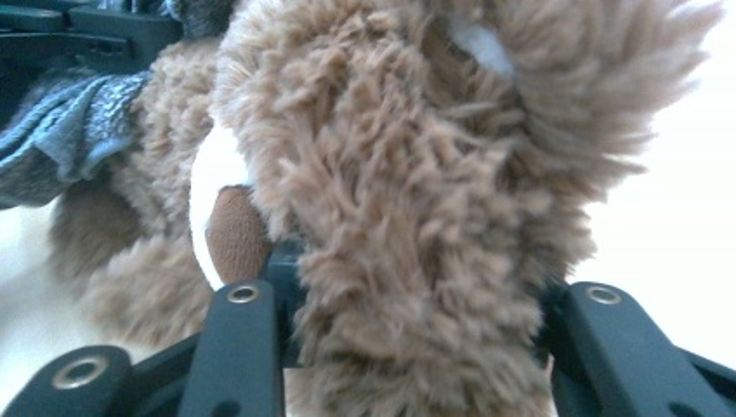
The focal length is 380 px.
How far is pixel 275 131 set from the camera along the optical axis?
0.246ft

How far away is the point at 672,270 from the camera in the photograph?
0.140 m

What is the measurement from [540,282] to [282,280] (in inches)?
1.96

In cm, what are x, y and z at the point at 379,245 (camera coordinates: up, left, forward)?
(-0.7, -0.2, 7.1)

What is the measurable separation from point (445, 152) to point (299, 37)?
3.6 cm

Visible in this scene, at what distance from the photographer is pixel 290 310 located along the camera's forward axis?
0.074m

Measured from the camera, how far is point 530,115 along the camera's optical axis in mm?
68

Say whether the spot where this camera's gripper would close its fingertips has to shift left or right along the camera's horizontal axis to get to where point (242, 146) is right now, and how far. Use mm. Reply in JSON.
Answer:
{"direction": "left", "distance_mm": 35}

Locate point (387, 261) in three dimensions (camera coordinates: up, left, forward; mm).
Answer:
(-10, -4, 71)

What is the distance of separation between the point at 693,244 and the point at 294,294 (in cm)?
15.6

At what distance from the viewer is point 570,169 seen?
70 millimetres

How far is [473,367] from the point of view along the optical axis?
70mm

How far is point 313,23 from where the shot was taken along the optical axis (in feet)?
0.234

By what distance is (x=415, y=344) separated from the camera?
7.1cm

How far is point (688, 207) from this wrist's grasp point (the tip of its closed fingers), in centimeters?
13.1

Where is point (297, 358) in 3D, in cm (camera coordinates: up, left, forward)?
(-3.1, 1.4, 7.7)

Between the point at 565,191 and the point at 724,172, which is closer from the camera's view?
the point at 565,191

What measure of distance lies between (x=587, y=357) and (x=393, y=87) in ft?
0.181

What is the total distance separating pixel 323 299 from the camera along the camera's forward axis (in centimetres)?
7.2

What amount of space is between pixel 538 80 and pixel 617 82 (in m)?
0.012

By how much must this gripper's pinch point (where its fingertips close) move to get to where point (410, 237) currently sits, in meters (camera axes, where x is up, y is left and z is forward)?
(0.001, 0.001, -0.042)

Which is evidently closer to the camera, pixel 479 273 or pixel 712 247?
pixel 479 273

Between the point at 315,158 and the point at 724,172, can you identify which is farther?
the point at 724,172

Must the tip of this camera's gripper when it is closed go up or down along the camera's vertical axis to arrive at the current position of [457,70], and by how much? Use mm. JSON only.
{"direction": "up", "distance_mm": 32}

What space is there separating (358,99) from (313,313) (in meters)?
0.042
